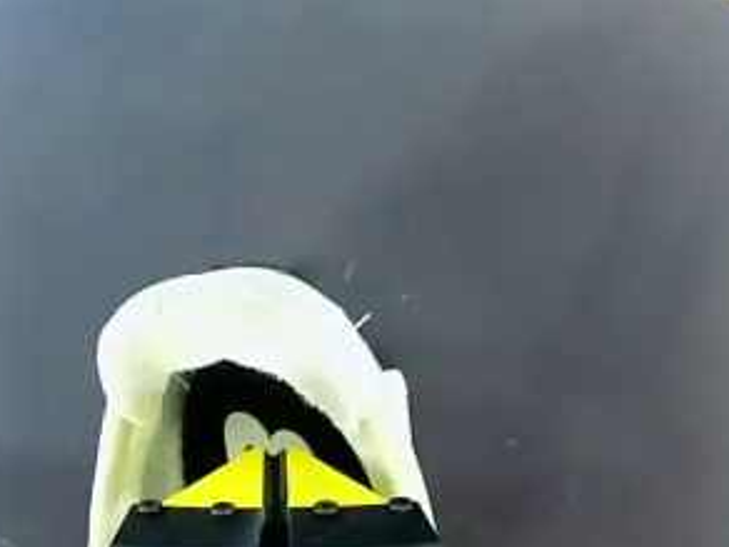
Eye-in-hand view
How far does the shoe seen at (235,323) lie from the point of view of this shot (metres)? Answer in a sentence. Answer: Along the camera's viewing axis, the shoe seen at (235,323) is 0.112 m out.
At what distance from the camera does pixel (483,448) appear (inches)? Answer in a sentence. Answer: From where the picture was taken, pixel (483,448) is about 7.5 in away.
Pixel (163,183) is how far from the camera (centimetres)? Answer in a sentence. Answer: The range from the camera to pixel (163,183) is 21.9 cm.
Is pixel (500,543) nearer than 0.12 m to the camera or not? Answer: no
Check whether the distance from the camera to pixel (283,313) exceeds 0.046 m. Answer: yes
